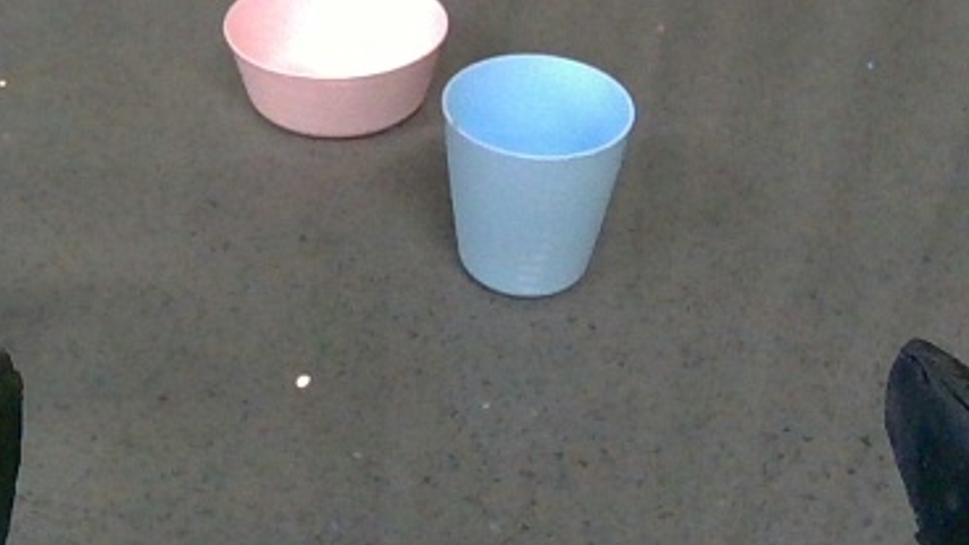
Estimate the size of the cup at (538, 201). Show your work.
Actual size ~ 10.4 cm
Edge pixels: (538, 53), (538, 296)
Apparent size = 296 - 53 = 243 px
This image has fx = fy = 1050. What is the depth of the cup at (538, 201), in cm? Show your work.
Depth = focal length * actual size / apparent size = 1050 * 10.4 / 243 = 44.9 cm
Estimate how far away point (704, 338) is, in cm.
42.5
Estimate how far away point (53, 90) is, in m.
0.591
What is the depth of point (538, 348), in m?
0.419
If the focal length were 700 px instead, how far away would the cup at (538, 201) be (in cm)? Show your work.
Depth = focal length * actual size / apparent size = 700 * 10.4 / 243 = 30.0 cm
